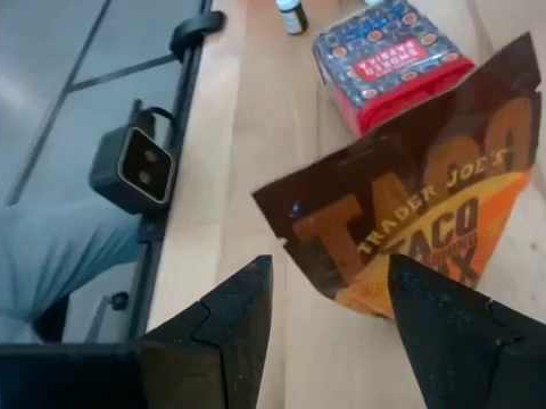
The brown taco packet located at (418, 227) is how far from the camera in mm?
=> 110
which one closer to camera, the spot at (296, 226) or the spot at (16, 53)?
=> spot at (296, 226)
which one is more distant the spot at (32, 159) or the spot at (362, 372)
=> spot at (32, 159)
